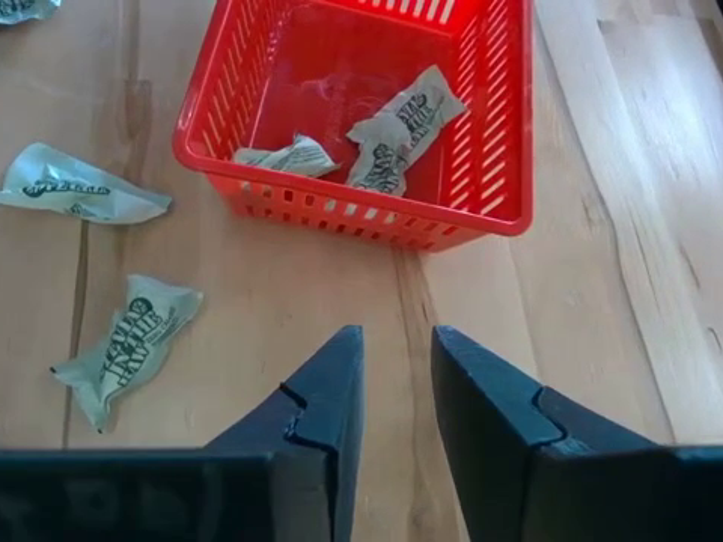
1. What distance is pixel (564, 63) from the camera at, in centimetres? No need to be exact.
Estimated at 27 cm.
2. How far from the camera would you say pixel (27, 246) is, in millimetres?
The camera is 178 mm from pixel (27, 246).
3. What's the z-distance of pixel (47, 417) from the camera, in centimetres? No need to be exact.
16 cm.
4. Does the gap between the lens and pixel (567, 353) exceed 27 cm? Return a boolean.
False
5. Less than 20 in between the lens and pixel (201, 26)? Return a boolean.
True
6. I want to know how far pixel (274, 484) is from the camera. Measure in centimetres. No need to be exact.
Maybe 3 cm.
